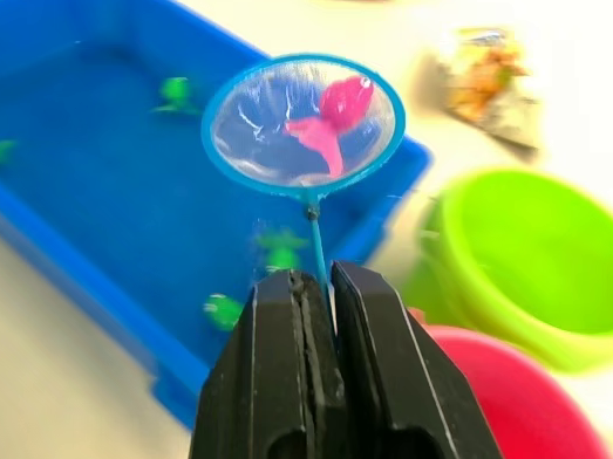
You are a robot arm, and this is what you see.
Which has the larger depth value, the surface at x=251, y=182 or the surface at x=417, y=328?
the surface at x=251, y=182
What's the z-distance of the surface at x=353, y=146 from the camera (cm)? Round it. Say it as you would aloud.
eighteen centimetres
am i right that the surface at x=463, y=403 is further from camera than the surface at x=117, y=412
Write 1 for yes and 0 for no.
0
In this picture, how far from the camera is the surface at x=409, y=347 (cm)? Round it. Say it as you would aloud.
seven centimetres
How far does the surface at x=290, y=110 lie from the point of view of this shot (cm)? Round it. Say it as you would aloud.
eighteen centimetres
